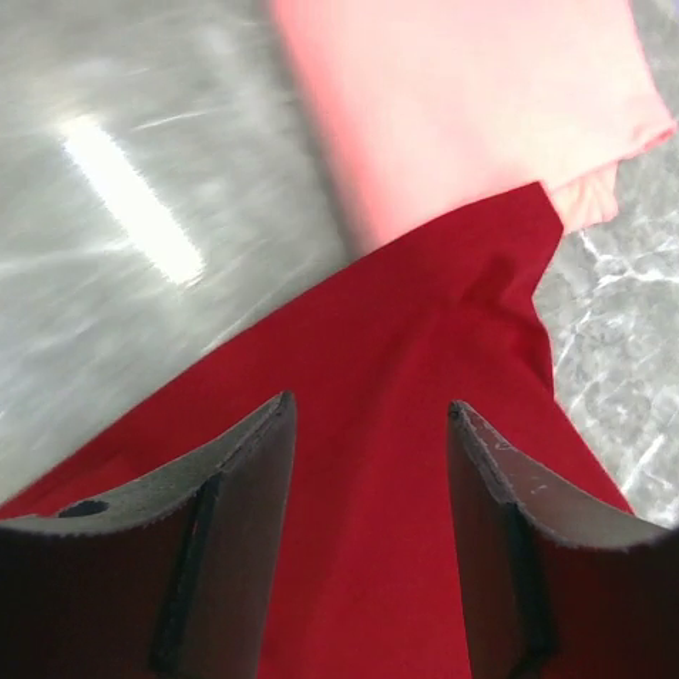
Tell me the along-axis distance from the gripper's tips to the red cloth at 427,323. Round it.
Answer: roughly 13 centimetres
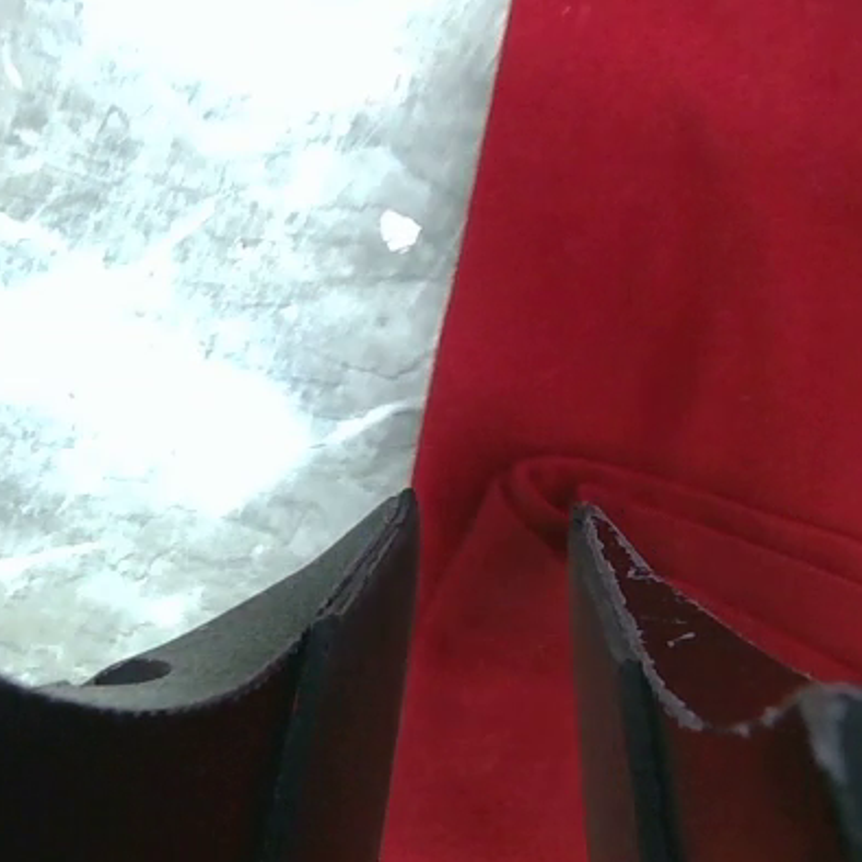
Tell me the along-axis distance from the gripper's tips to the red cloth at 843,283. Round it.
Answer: roughly 4 centimetres
